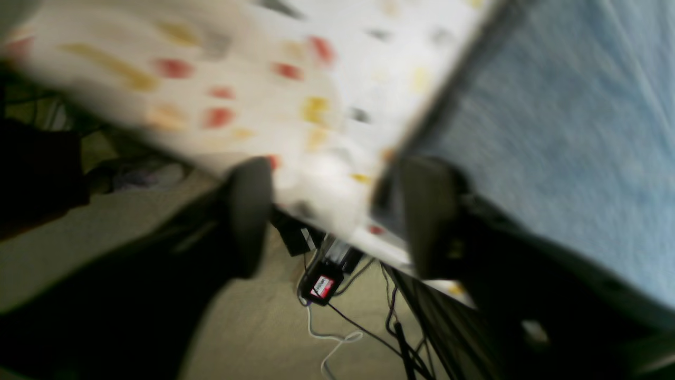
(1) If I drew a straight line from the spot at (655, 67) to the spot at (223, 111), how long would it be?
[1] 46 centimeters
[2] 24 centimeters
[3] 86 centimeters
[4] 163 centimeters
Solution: [2]
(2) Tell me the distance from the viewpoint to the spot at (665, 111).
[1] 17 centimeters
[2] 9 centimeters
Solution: [1]
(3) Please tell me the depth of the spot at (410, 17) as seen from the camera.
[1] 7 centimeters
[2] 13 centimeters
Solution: [2]
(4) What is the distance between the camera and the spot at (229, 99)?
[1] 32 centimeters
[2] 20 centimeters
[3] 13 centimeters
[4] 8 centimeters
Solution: [3]
